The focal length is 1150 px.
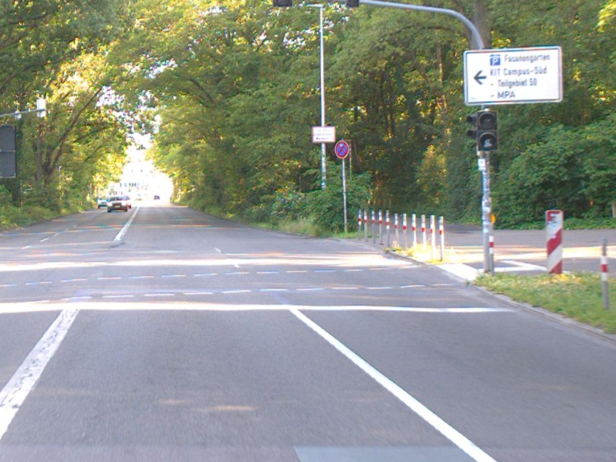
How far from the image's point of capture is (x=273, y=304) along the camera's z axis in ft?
54.4

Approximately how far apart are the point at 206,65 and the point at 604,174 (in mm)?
35525

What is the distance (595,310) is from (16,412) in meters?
8.80

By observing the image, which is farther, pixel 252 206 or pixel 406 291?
pixel 252 206

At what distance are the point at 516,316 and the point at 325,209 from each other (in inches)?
1040

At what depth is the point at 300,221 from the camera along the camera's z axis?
156 feet

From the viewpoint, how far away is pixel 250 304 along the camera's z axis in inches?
657

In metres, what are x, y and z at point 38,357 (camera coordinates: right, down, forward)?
(-2.56, 1.16, 10.77)

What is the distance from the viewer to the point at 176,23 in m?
72.4

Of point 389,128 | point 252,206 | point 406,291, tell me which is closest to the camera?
point 406,291

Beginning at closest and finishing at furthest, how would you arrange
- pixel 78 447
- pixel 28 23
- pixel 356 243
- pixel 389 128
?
pixel 78 447
pixel 356 243
pixel 28 23
pixel 389 128

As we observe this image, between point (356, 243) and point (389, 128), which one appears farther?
point (389, 128)

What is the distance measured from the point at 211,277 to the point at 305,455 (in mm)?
15252

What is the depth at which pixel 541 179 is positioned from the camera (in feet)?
135

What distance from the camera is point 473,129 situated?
155 feet

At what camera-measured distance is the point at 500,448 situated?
291 inches

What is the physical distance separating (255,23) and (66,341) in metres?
53.2

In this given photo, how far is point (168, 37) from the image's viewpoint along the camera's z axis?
219 ft

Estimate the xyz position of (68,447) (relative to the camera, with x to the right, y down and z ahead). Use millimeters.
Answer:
(-1454, 1260, 6930)

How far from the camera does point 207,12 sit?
73.1 meters

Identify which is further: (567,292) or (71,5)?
(71,5)

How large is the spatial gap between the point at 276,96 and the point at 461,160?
13.4 metres

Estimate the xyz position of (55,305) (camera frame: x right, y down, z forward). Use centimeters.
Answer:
(-361, 103, 1627)
